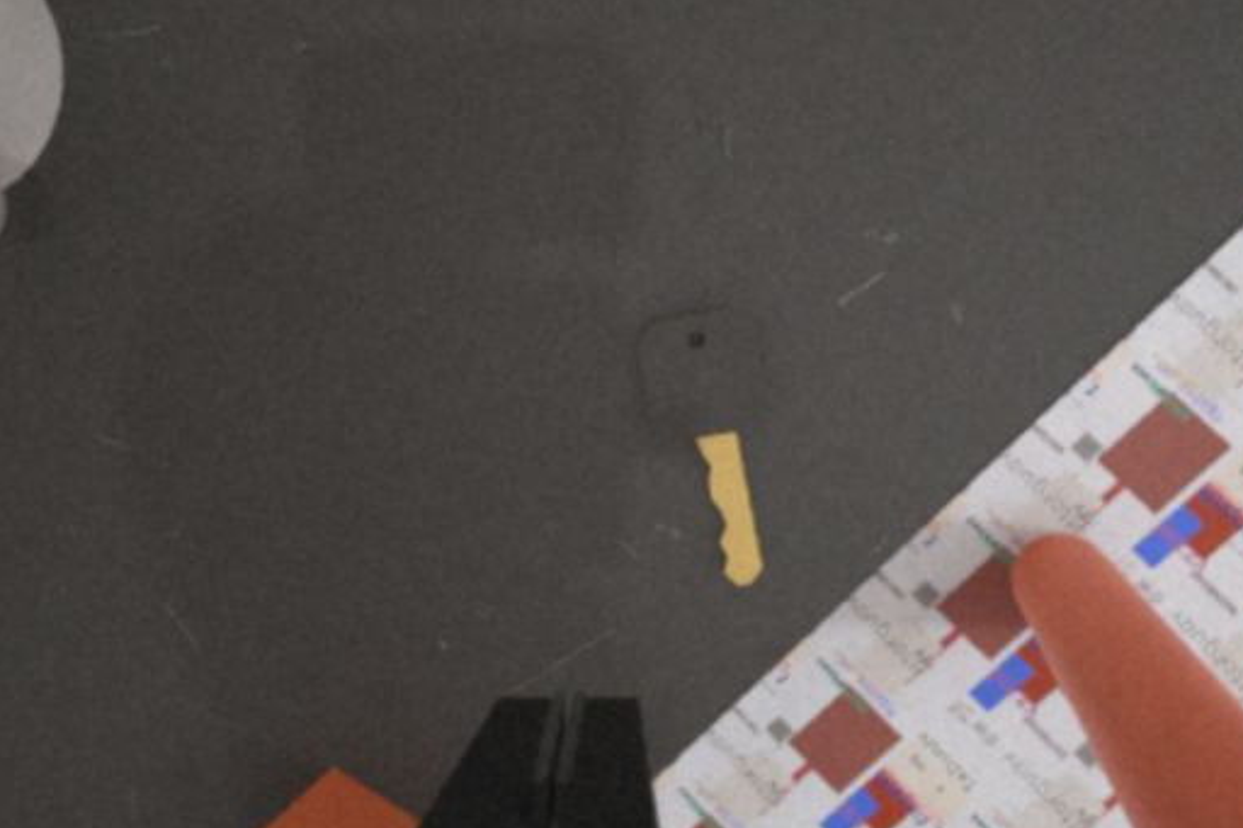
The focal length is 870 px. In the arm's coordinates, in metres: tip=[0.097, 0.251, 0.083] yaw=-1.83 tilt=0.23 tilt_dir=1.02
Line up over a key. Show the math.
Key: pixel (712, 409)
Where the gripper would land: (718, 501)
Gap right in the image: about -0.002 m
Gap up in the image: about 0.021 m
Image right, in the arm's axes = (cos(yaw), sin(yaw)) = (cos(-1.83), sin(-1.83)) = (-0.256, -0.967)
Image up, in the arm's axes = (-sin(yaw), cos(yaw)) = (0.967, -0.256)
Move = gap right * image right + gap up * image up = -0.002 * (-0.256, -0.967) + 0.021 * (0.967, -0.256) = (0.021, -0.003) m
New position = tip + move = (0.097, 0.251) + (0.021, -0.003) = (0.118, 0.248) m
Length of the move = sqrt(0.021^2 + (-0.003)^2) = 0.021 m
Lined up before the move (within 0.02 m)? 0.021 >= 0.02, so no
